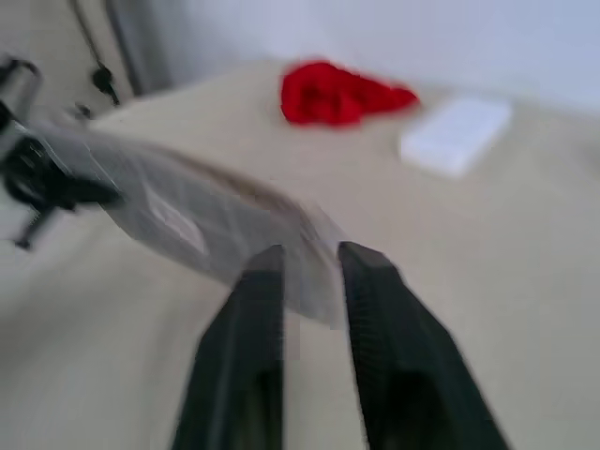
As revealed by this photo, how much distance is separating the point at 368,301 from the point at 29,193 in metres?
0.301

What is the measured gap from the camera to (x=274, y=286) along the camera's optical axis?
75 mm

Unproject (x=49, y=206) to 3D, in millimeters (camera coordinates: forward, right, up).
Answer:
(278, -187, 14)

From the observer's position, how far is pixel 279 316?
69mm

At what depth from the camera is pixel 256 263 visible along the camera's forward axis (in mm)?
86

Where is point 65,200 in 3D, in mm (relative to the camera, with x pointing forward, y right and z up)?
(279, -175, 19)

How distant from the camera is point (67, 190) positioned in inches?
10.83

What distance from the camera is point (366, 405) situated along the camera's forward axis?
0.072m

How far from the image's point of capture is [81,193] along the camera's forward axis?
27.4cm

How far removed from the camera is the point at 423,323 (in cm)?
6.6

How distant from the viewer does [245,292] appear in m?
0.074

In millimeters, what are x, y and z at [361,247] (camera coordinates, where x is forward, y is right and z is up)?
(90, 16, -6)

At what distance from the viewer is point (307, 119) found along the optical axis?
61.9 cm
